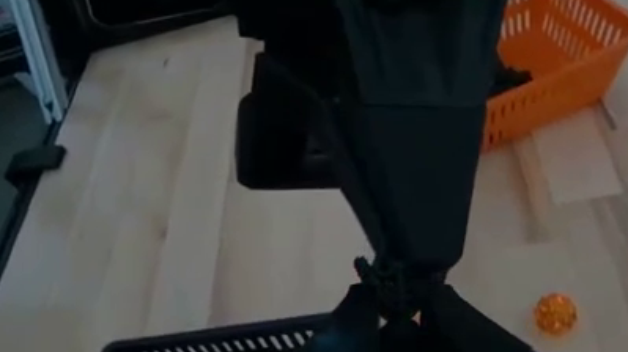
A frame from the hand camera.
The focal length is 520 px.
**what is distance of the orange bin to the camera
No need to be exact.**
Roughly 372 mm

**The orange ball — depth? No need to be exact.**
Roughly 273 mm

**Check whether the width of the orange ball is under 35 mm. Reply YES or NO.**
YES

